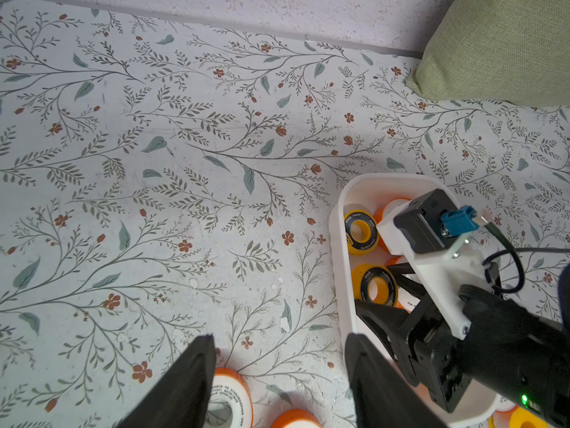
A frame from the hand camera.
Question: Which sideways error, right or left from the camera's view, does the black-faced yellow roll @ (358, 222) have when the gripper is the reference?
Answer: right

Question: If the gripper moved right, as seen from its wrist camera, would that carry it toward the black-faced yellow roll?
Answer: yes

